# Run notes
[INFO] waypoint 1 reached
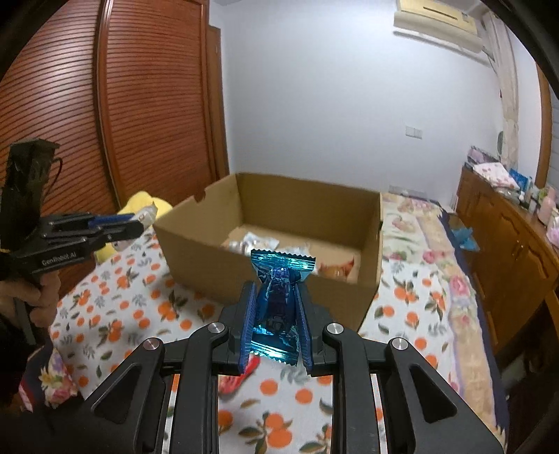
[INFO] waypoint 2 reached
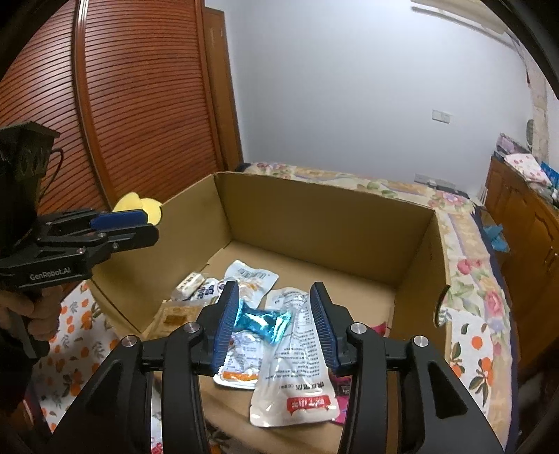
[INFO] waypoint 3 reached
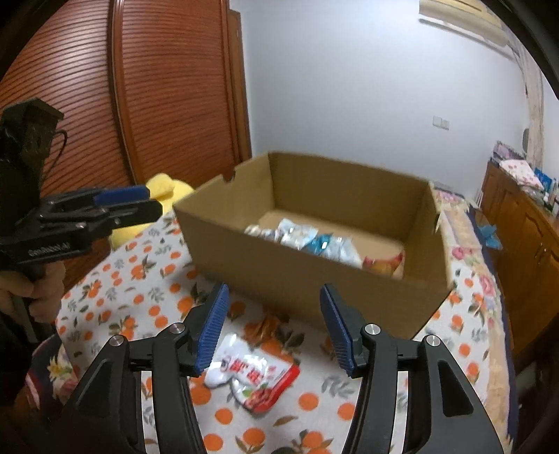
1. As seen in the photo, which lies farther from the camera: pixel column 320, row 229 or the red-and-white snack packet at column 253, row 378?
pixel column 320, row 229
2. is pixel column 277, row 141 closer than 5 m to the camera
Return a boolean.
true
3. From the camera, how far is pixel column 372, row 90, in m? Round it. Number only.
1.43
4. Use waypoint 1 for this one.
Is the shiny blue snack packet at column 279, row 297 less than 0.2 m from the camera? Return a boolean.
true
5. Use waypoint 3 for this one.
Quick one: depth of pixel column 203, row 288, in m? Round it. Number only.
0.30
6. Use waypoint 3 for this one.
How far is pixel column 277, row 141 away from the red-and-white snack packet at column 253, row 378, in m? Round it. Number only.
2.27
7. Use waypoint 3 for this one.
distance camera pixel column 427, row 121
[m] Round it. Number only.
1.34
